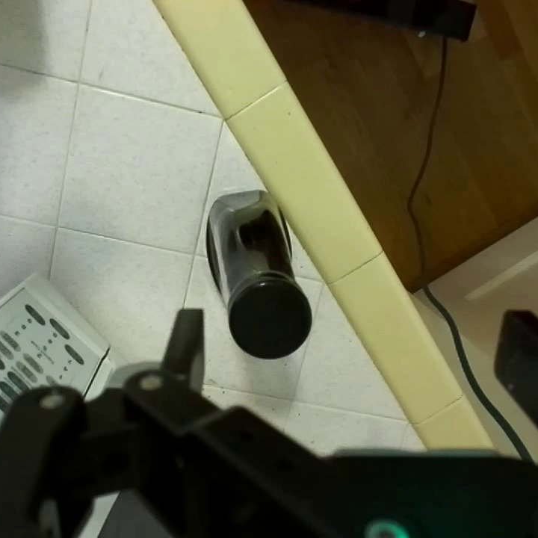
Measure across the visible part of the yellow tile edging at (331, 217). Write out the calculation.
Physical size ≈ 5.4 cm
Edge pixels: (297, 238), (356, 203)
Size in pixels = √((356 − 297)² + (238 − 203)²) = 69 px
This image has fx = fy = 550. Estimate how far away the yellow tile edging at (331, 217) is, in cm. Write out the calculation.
Distance = focal length × physical size ÷ size in pixels = 550 × 5.4 ÷ 69 = 43.0 cm
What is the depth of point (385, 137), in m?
1.266
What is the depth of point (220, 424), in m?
0.094
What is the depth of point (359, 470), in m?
0.088
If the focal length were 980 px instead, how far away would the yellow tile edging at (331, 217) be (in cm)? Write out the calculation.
Distance = focal length × physical size ÷ size in pixels = 980 × 5.4 ÷ 69 = 76.7 cm
